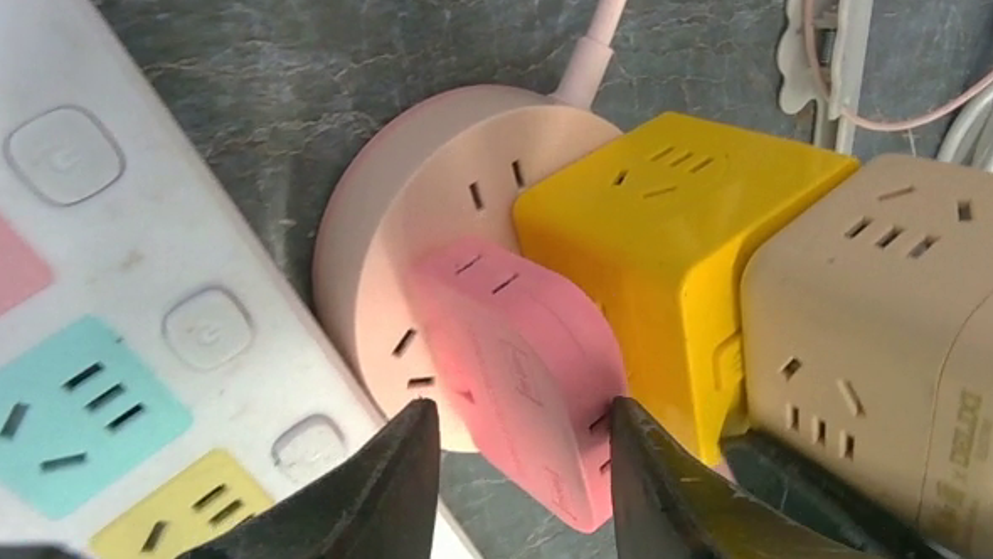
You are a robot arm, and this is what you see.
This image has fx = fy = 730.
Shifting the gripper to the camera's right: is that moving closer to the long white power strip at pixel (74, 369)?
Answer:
no
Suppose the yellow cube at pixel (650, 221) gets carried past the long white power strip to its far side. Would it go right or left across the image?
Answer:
left
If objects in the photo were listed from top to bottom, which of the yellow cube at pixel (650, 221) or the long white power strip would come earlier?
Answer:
the yellow cube
